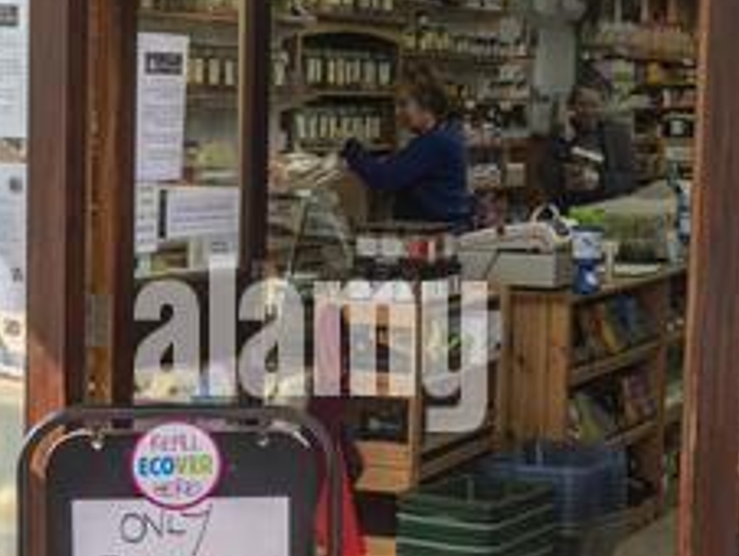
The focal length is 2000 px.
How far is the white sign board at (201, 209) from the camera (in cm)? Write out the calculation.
Opposite edges: (164, 212), (239, 212)
Actual size ≈ 18.8 cm
Size in pixels = 239 - 164 = 75 px
Distance from the camera = focal length · actual size / size in pixels = 2000 · 18.8 / 75 = 501.3 cm
